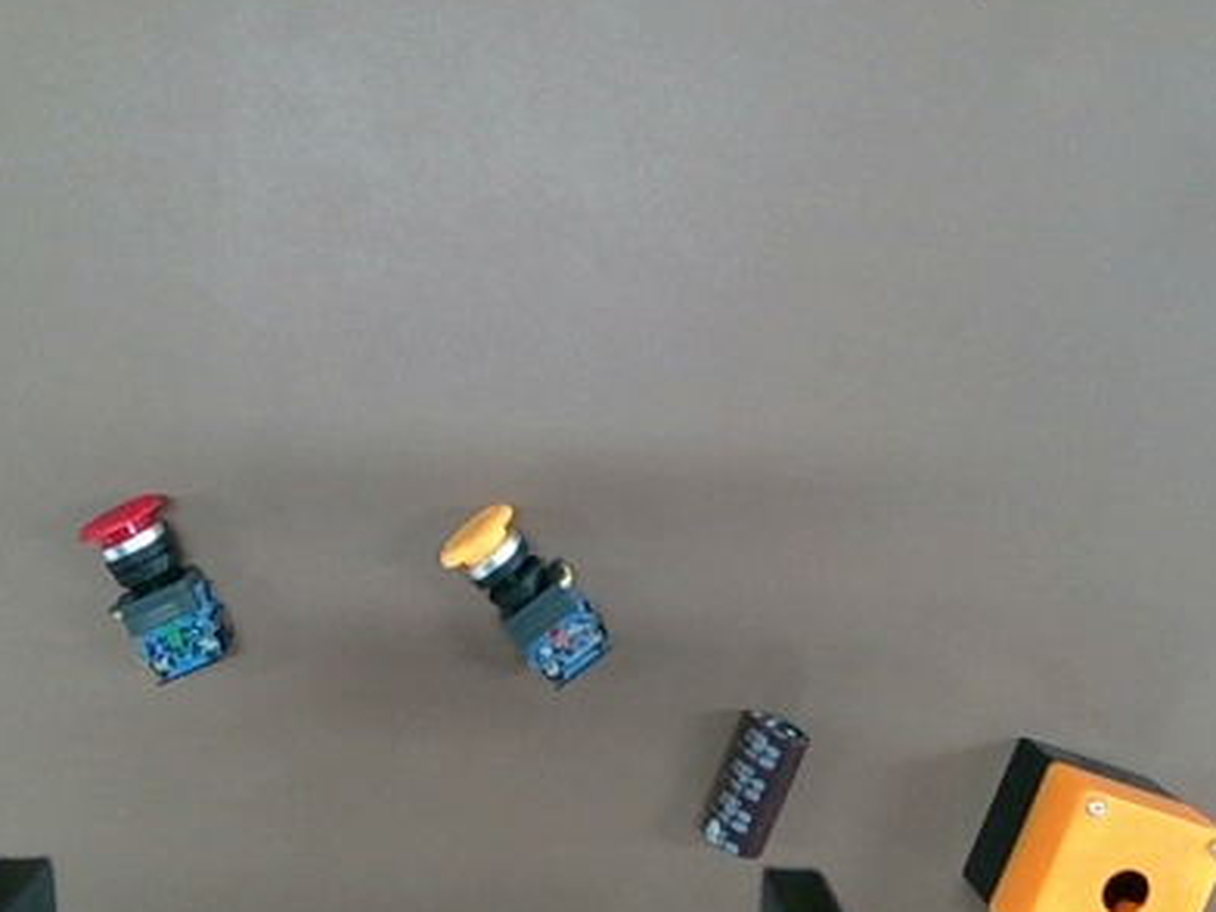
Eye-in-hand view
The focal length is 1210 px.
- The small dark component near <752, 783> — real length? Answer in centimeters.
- about 6.7 cm
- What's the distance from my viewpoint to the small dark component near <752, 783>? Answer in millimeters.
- about 544 mm
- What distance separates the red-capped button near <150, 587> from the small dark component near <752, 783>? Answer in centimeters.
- about 28.3 cm
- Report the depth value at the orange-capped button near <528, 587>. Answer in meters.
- about 0.527 m
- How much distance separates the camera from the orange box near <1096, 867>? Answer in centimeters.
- about 51.4 cm
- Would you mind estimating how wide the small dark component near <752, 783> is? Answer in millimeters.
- about 33 mm
